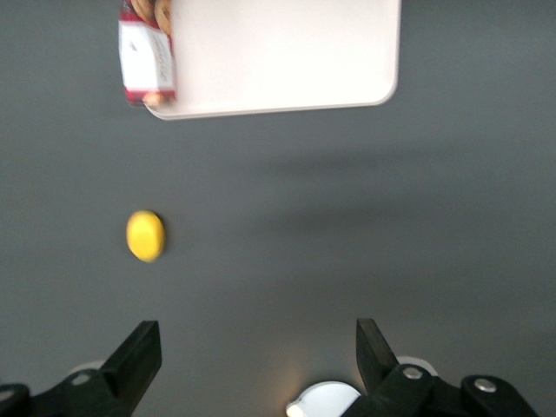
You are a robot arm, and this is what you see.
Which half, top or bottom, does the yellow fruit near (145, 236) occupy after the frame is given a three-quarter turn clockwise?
bottom
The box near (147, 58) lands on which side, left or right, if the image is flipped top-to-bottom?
left
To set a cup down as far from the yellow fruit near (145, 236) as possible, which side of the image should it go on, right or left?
right
